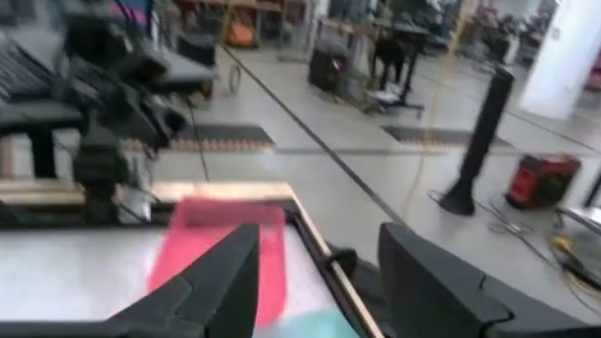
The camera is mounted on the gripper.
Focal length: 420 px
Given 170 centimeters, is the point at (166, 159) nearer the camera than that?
No
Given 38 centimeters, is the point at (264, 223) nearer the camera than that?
No
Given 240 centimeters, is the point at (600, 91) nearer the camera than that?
No
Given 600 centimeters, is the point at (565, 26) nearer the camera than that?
Yes
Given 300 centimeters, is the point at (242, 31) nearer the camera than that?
No
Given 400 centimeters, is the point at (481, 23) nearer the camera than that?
No
